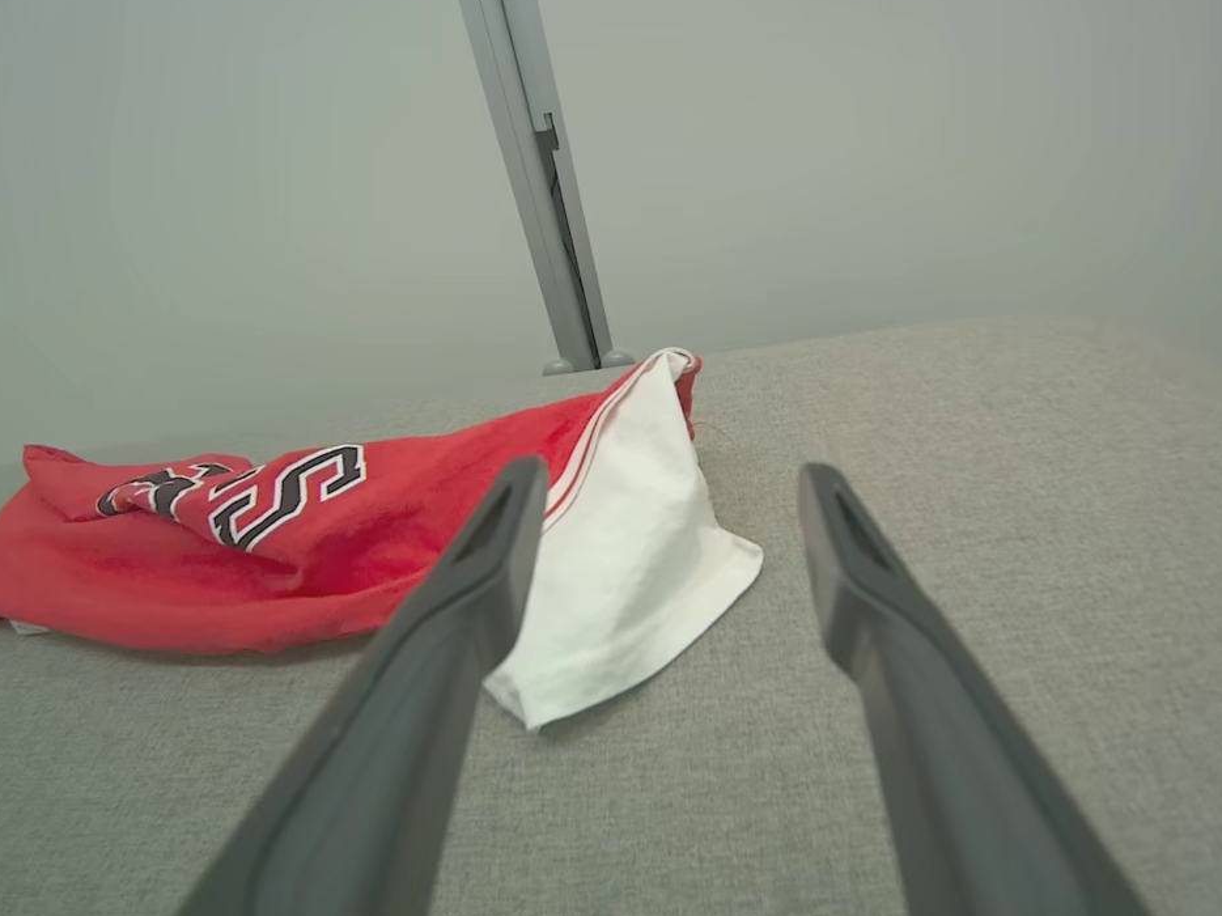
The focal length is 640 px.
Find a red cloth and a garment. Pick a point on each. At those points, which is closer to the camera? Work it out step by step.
Red cloth: pixel (284, 560), depth ≈ 24.4 cm
Garment: pixel (208, 554), depth ≈ 27.0 cm
Depths: 24.4 < 27.0
Closer to the camera: red cloth
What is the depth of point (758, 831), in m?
0.179
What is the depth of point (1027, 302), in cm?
70.1
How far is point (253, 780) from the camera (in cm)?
21.0
